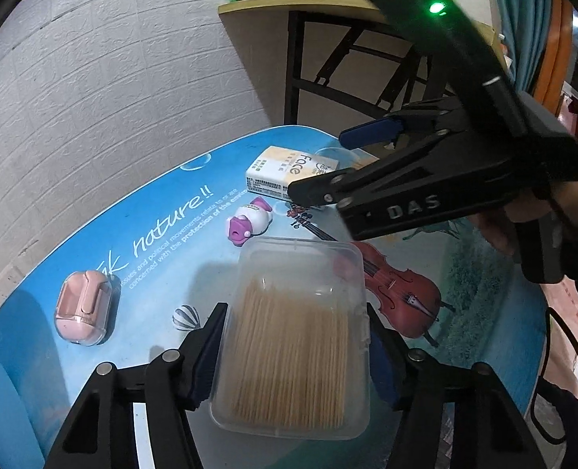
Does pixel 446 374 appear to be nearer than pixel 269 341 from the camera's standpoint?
Yes

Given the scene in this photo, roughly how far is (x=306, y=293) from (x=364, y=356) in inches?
1.77

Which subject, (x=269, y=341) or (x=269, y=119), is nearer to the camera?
(x=269, y=341)

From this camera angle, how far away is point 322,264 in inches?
5.38

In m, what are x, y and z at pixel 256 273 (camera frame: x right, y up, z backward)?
(-0.018, -0.021, -0.133)

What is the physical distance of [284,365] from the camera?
0.10 meters

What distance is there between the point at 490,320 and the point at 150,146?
2.361 feet

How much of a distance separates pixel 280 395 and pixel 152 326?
8.4 cm

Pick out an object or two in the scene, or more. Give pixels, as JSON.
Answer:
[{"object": "pink earbud case", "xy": [83, 309]}]

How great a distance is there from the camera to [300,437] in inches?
2.92

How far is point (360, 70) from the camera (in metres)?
0.56

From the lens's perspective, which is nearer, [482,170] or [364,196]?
[482,170]

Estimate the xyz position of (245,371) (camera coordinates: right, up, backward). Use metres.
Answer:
(-0.019, -0.058, -0.090)

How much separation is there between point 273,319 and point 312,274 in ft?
0.12

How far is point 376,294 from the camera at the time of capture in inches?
5.31

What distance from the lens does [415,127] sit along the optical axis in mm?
149

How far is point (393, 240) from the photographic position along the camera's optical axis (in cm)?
16.3

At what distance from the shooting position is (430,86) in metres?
0.33
